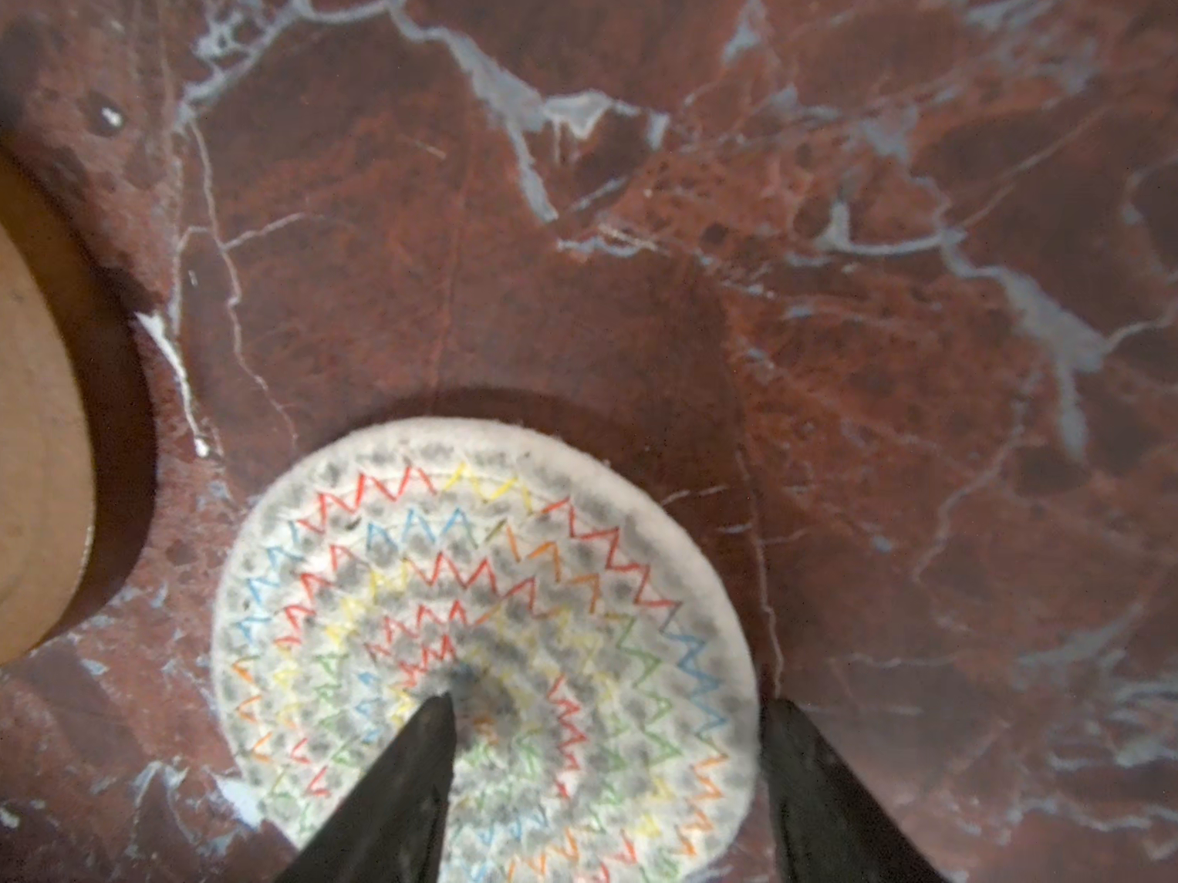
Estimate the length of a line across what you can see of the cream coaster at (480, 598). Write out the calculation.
Real span ≈ 10.2 cm
Opposite edges: (210, 650), (748, 650)
Apparent span = 748 - 210 = 538 px
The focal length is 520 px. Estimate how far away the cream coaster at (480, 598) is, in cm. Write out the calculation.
Distance = focal length * real span / apparent span = 520 * 10.2 / 538 = 9.9 cm
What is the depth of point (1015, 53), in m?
0.070
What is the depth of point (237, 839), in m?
0.125
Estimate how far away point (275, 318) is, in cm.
9.4
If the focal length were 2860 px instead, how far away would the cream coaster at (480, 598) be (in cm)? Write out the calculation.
Distance = focal length * real span / apparent span = 2860 * 10.2 / 538 = 54.2 cm
